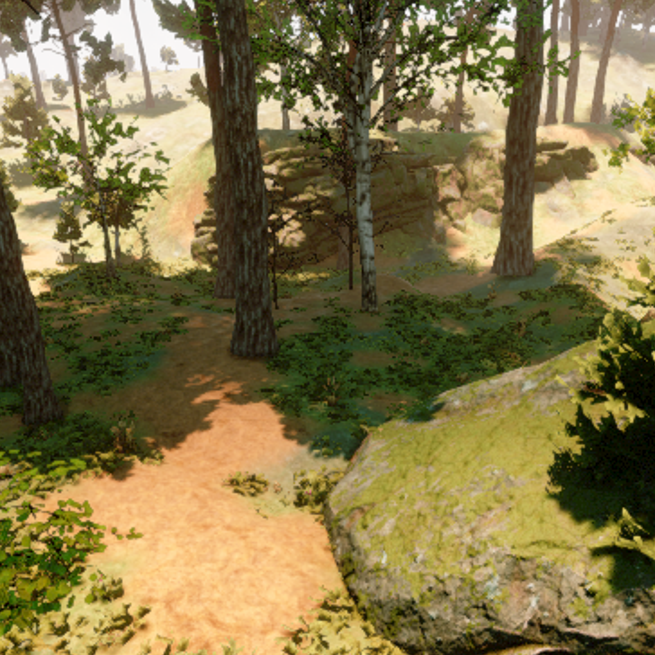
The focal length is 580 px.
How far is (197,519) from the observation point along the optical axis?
36.0ft

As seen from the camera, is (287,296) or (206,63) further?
(287,296)

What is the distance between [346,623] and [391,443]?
4.07m

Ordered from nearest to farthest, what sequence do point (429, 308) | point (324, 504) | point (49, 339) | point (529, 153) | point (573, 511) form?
point (573, 511), point (324, 504), point (49, 339), point (429, 308), point (529, 153)

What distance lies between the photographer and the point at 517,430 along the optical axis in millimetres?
10087

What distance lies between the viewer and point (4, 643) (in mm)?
8125

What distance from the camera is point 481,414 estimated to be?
37.8 ft

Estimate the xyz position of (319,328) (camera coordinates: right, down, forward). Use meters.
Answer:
(-0.26, 0.13, 21.83)

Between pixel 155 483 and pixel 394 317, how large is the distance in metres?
12.9

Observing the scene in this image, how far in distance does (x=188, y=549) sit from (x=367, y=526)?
330cm

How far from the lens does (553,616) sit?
23.1ft

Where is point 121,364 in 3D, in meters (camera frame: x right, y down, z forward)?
(-6.28, 1.22, 18.00)

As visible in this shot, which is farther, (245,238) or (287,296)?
(287,296)

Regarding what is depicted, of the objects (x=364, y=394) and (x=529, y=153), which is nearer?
(x=364, y=394)

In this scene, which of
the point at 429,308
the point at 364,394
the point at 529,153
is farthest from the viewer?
the point at 529,153

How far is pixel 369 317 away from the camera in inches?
912

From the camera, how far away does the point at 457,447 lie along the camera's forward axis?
34.1ft

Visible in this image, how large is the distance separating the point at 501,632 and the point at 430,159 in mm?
37833

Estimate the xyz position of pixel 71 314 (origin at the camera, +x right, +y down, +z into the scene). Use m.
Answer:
(-9.94, -0.40, 23.20)

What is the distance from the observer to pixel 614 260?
30036 mm

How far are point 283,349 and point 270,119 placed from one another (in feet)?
158

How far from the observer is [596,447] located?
309 inches

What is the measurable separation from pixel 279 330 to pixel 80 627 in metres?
14.2
